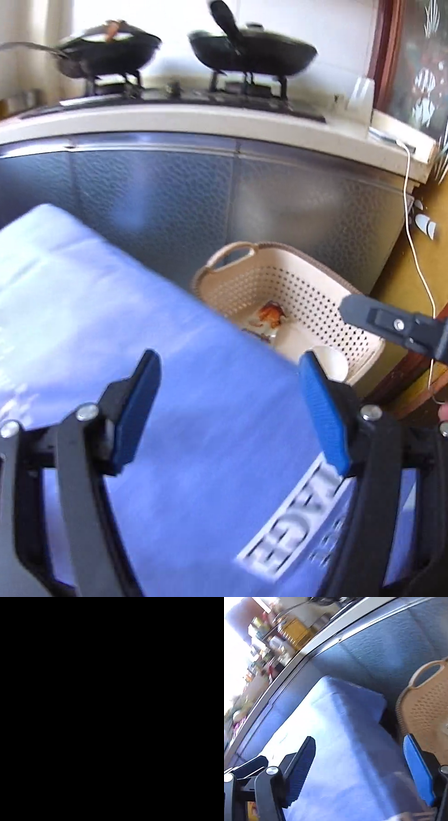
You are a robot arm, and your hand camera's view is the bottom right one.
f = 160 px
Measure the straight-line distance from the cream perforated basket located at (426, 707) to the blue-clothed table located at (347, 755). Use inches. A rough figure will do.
11
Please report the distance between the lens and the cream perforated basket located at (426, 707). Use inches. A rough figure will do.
14
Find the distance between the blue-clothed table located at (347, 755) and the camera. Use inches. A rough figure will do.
8
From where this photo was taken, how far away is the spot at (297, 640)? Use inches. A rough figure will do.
45
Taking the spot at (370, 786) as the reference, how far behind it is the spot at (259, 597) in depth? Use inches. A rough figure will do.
41
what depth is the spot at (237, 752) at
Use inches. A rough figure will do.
32
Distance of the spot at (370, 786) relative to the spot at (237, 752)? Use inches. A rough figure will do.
37
